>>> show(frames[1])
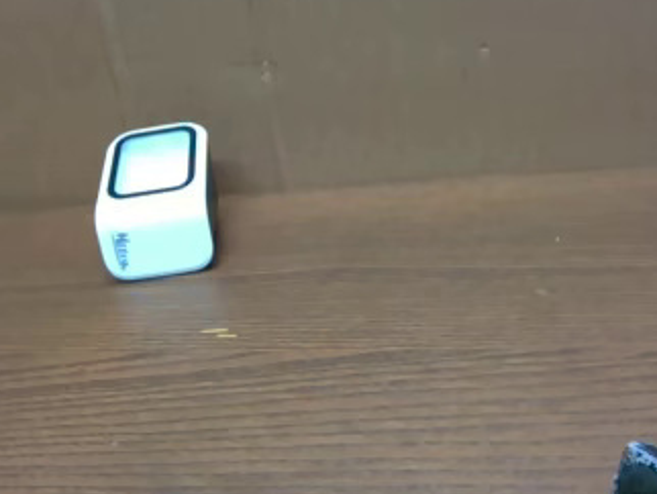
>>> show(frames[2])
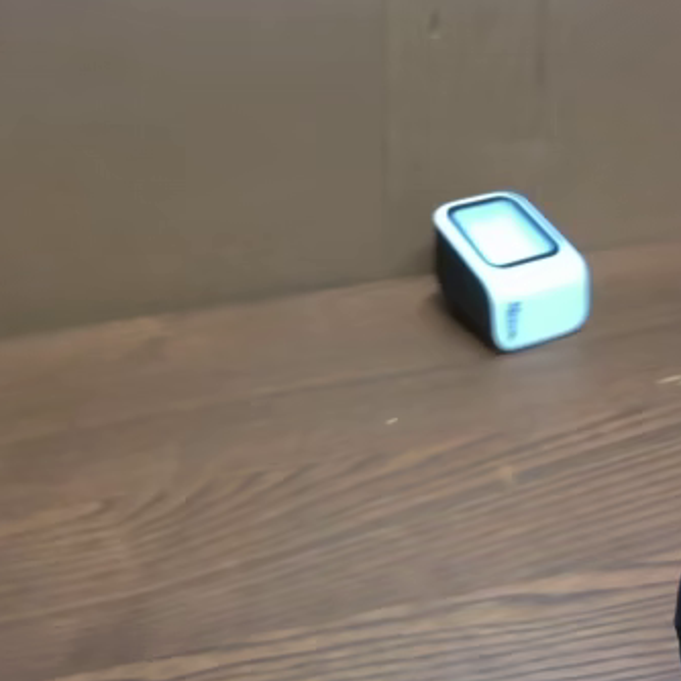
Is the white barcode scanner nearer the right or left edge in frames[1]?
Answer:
left
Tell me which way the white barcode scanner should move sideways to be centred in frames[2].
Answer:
left
